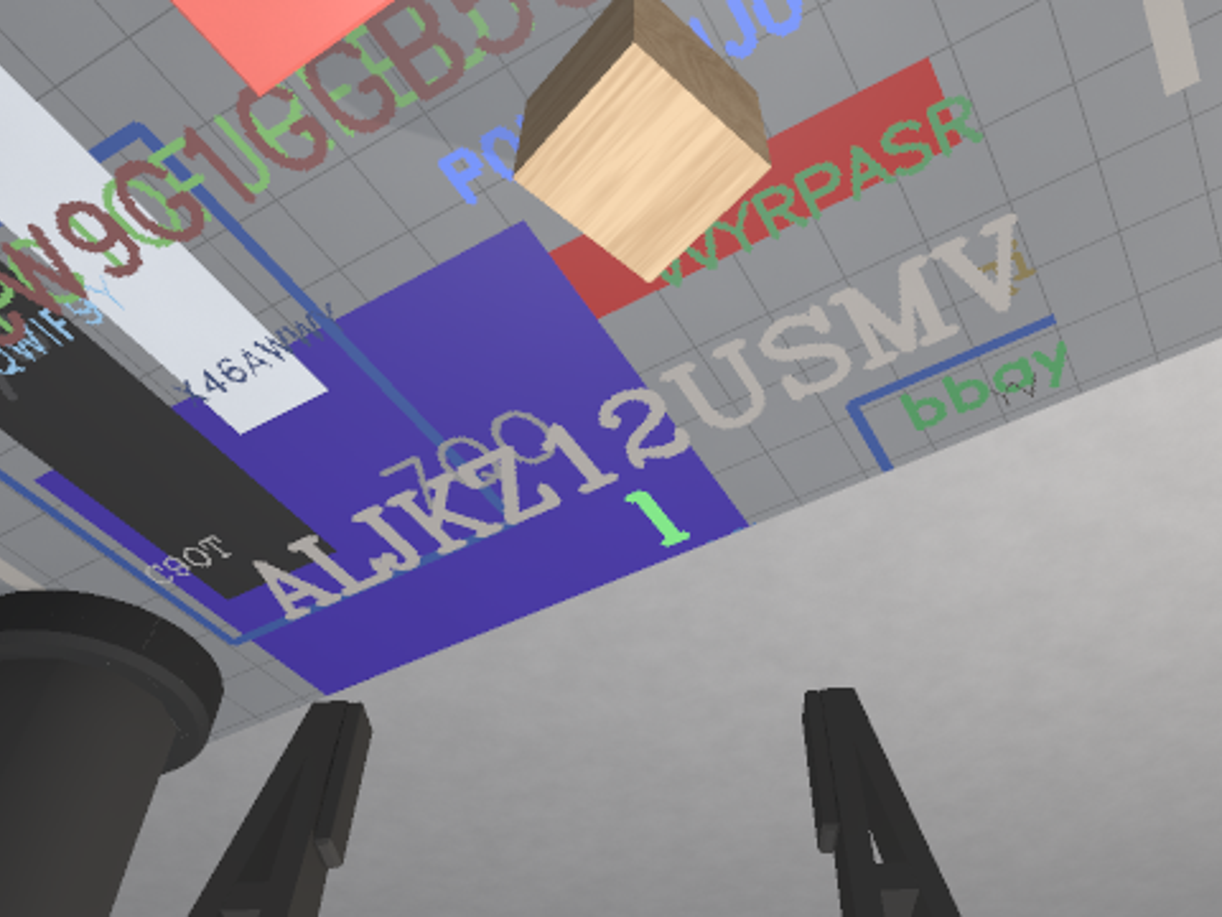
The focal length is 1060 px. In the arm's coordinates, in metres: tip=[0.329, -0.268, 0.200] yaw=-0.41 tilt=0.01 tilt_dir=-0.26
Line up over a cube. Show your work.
Cube: at (642, 136)
Spot straight below the gripper: (609, 176)
Offset right in the image ~ 0.007 m
Offset up in the image ~ 0.009 m
Image right, in the arm's axes = (cos(yaw), sin(yaw)) = (cos(-0.41), sin(-0.41)) = (0.917, -0.399)
Image up, in the arm's axes = (-sin(yaw), cos(yaw)) = (0.399, 0.917)
Move = offset right * image right + offset up * image up = 0.007 * (0.917, -0.399) + 0.009 * (0.399, 0.917) = (0.010, 0.005) m
Target = tip + move = (0.329, -0.268) + (0.010, 0.005) = (0.339, -0.263) m
Length of the move = sqrt(0.010**2 + 0.005**2) = 0.011 m
Lined up to begin with (within 0.02 m)? 0.011 < 0.02, so yes
